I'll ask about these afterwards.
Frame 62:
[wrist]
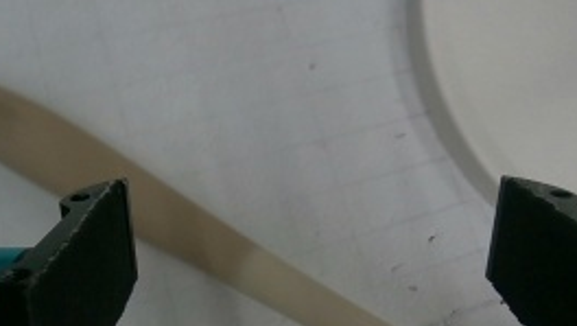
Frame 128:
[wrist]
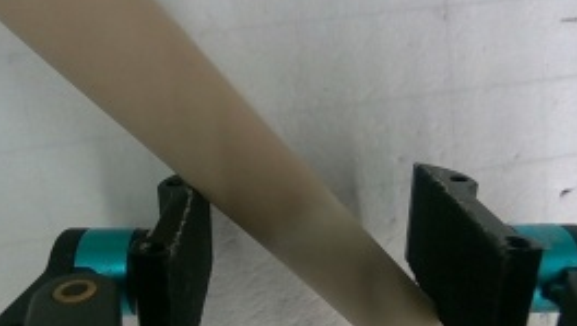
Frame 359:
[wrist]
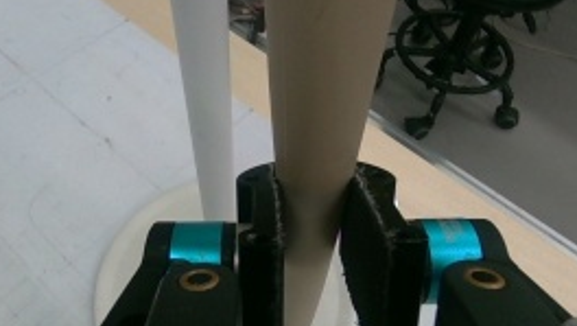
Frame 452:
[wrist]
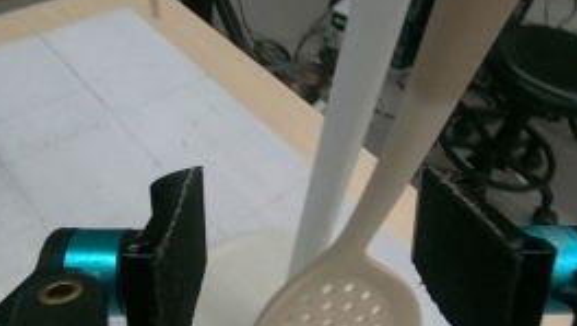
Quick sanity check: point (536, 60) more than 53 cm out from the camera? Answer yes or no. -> yes
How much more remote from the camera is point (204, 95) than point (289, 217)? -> 10.8 cm
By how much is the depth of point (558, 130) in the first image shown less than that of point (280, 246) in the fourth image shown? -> 23.7 cm
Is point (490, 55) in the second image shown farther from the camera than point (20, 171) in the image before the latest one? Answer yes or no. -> no
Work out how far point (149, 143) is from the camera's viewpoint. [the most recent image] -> 50.6 cm
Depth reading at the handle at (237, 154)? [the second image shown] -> 7.8 cm
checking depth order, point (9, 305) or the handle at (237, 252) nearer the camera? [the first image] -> point (9, 305)
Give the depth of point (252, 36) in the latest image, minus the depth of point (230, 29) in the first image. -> 156.0 cm
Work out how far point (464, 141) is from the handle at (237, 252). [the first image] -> 9.6 cm
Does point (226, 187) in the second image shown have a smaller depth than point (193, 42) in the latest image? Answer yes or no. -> yes
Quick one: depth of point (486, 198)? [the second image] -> 11.7 cm
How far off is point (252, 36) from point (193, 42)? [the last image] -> 113.1 cm
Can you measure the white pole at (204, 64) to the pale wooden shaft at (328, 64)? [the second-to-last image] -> 9.6 cm
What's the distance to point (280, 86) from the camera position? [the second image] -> 10.4 cm
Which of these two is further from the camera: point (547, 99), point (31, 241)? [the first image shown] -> point (547, 99)
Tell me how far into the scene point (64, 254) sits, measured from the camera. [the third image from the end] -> 6.8 cm
